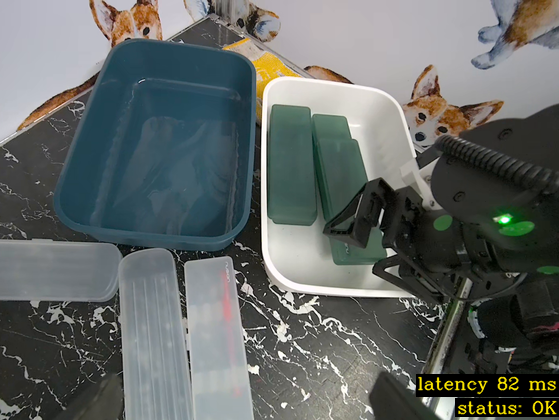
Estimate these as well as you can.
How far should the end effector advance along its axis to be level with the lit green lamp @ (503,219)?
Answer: Approx. 6.7 centimetres.
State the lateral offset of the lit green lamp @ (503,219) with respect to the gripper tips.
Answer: About 13.4 centimetres right, I think.
